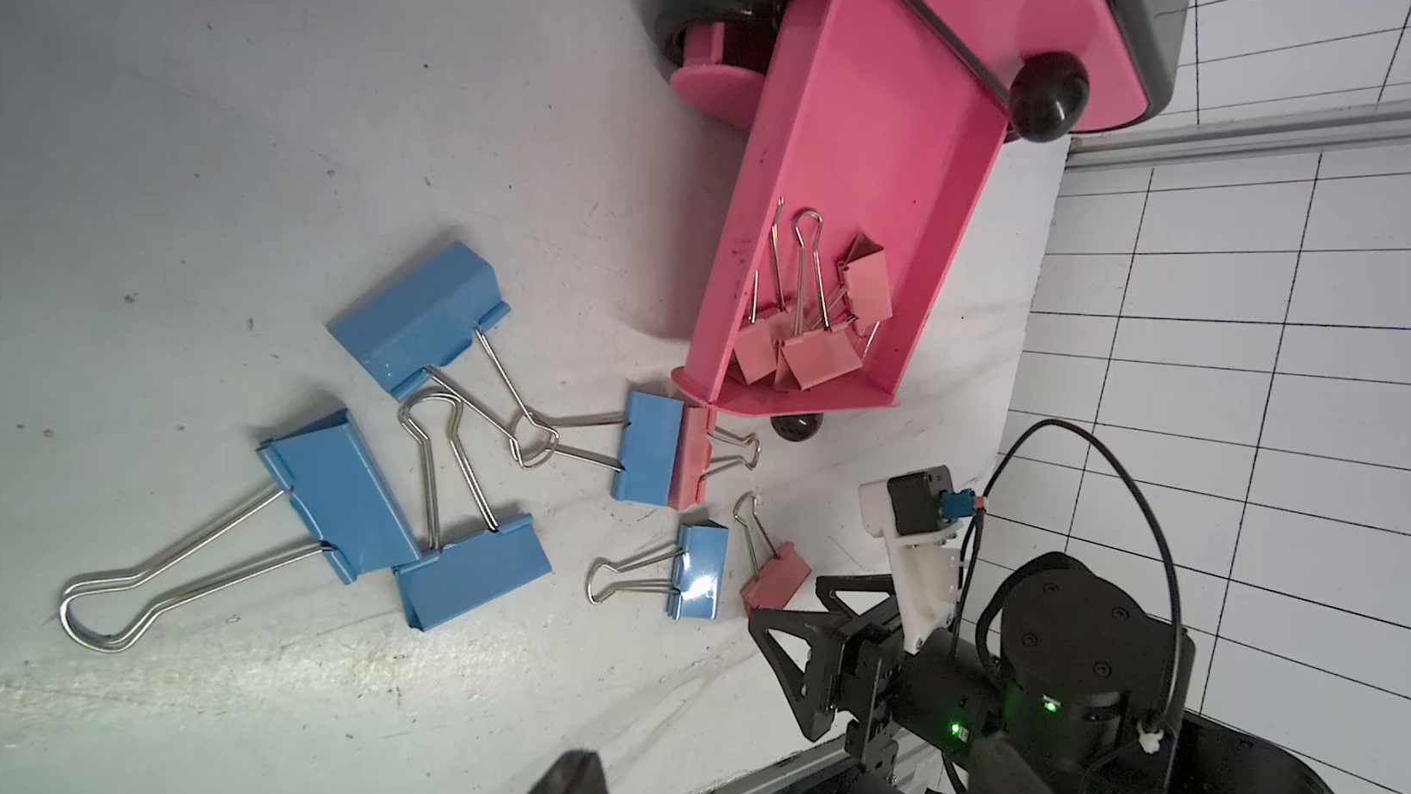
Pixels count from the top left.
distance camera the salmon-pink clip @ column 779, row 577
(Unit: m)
0.403 meters.
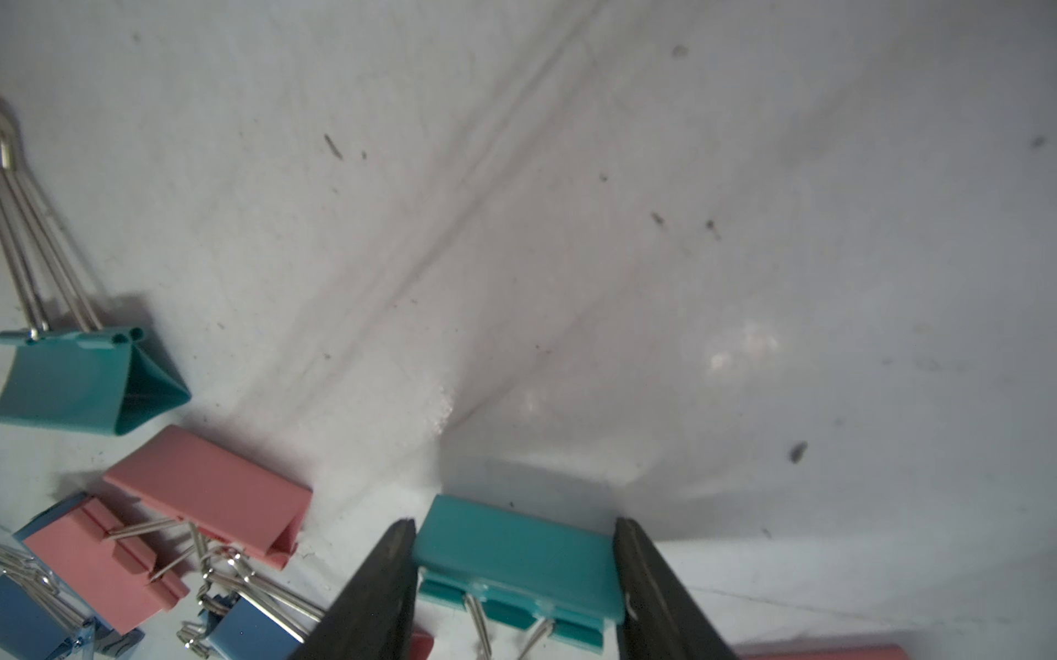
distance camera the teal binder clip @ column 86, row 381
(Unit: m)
0.096 meters.
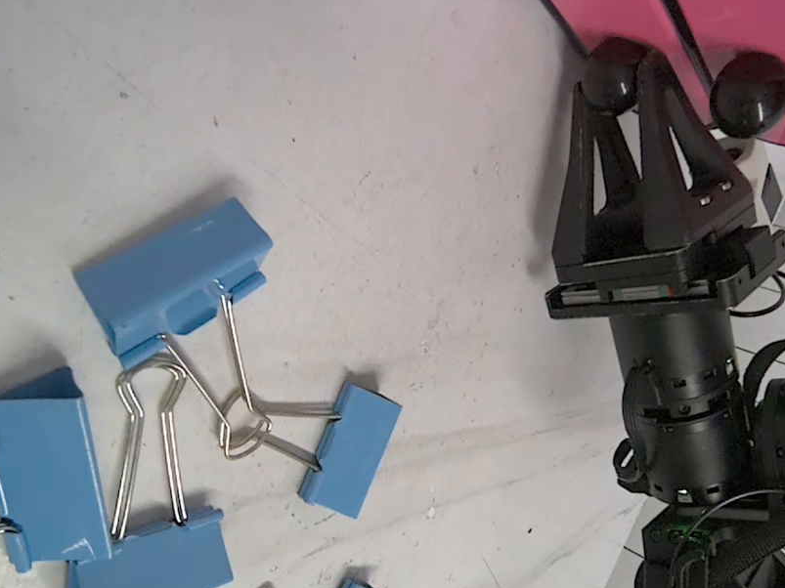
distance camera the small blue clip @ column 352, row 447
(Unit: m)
0.285 meters.
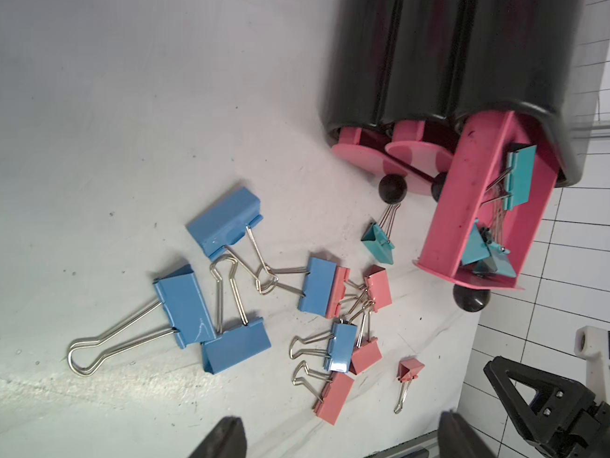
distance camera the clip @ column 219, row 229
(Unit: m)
0.226 meters.
